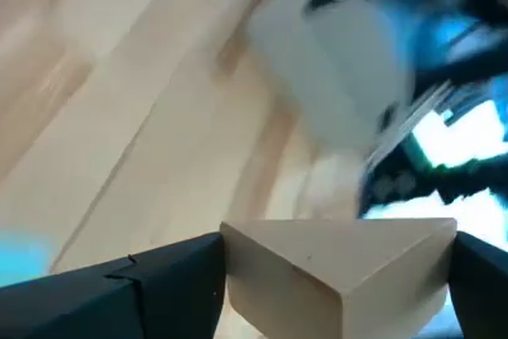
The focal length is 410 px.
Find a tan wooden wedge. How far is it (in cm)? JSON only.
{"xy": [338, 281], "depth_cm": 8.1}
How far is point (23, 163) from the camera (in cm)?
21.5
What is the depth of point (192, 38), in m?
0.342
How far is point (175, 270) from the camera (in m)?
0.079
